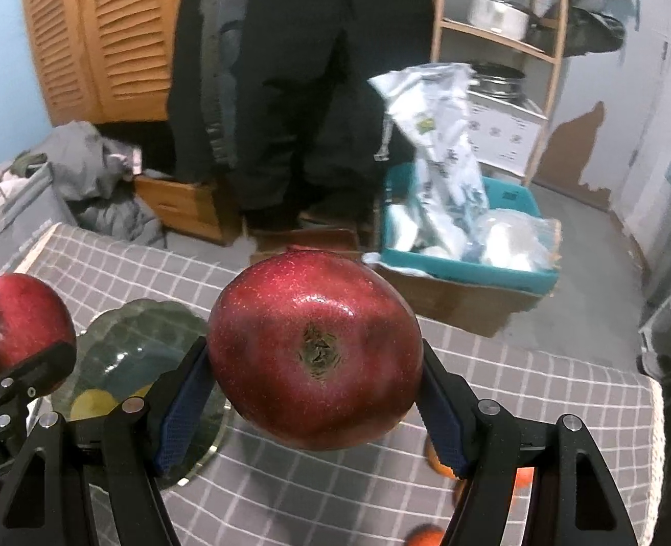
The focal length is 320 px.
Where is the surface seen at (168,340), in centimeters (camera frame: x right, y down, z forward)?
(-20.4, 8.5, 34.4)

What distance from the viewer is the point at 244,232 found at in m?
0.98

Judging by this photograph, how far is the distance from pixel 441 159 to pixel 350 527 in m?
0.51

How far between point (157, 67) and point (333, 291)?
0.77m

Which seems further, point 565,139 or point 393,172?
point 565,139

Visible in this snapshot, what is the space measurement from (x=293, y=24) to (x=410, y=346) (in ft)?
1.66

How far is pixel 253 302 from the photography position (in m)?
0.09

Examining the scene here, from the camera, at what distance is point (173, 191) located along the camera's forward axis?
819mm

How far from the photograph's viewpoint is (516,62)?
0.68m

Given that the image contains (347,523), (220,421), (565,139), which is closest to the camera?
(347,523)

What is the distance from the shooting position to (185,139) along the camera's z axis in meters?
0.57

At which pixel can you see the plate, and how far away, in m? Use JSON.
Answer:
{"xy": [139, 335], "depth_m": 0.342}

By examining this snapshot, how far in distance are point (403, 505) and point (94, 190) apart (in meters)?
0.94

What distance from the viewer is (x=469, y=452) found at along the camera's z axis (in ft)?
0.21

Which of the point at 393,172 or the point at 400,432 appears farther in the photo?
the point at 393,172

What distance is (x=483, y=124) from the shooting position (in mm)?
591

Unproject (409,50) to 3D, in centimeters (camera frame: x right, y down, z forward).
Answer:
(14.9, -41.8, 48.1)

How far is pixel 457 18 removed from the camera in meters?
0.57
